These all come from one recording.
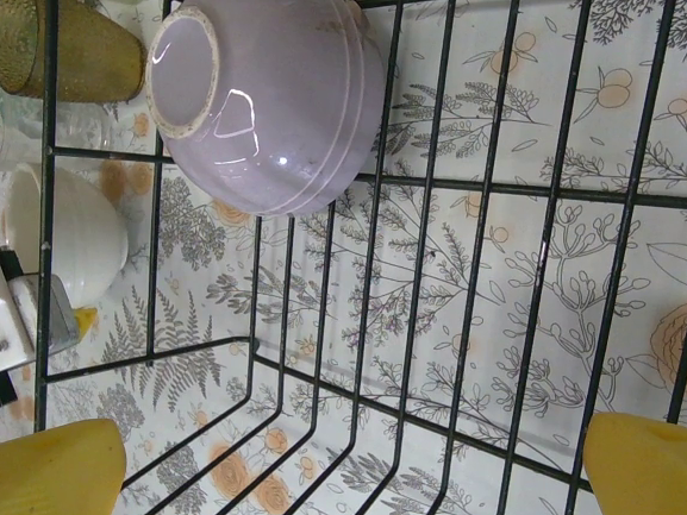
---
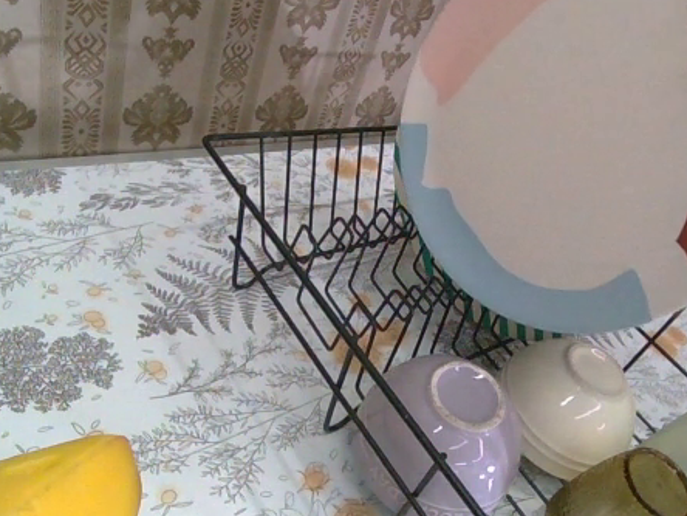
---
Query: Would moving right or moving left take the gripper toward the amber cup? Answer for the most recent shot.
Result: Right
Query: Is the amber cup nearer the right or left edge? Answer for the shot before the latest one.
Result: Left
